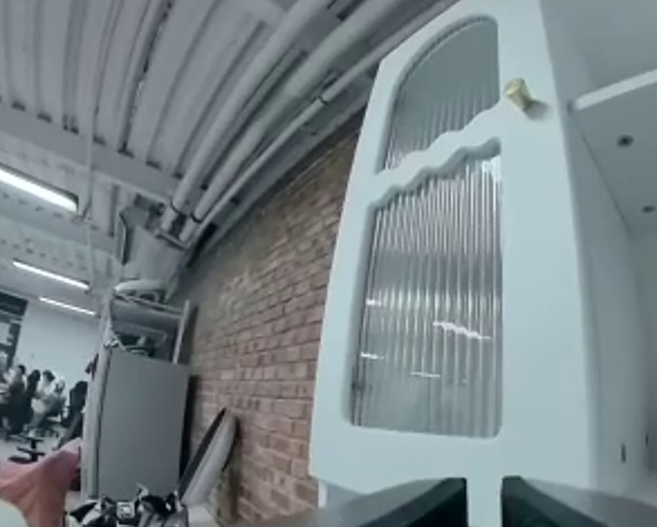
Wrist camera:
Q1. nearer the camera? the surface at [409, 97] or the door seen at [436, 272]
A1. the door seen at [436, 272]

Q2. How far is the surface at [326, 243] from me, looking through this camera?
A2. 1.26 m

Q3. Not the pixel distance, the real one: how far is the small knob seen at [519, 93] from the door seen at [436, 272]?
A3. 0.17 m

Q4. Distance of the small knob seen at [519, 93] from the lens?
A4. 0.24 m

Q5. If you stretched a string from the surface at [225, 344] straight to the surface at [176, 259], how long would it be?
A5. 2.02 m

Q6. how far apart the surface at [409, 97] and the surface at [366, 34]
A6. 0.93 m

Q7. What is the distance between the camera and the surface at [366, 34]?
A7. 1.17 m

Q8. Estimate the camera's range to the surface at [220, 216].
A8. 2.85 m

